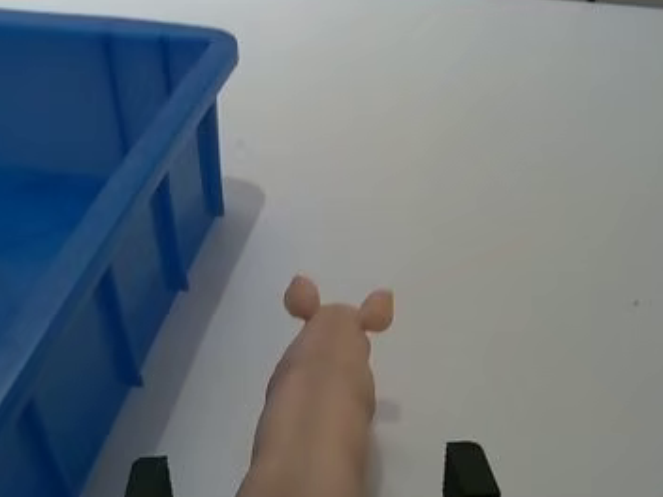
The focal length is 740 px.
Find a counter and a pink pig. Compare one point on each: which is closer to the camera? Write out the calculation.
Counter: pixel (630, 209), depth ≈ 31.6 cm
Pink pig: pixel (315, 435), depth ≈ 17.3 cm
Depths: 17.3 < 31.6
Closer to the camera: pink pig
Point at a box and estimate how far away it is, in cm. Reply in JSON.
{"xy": [142, 275], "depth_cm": 23.8}
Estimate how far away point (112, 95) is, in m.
0.301
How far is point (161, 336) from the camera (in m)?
0.266
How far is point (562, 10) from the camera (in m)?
0.458
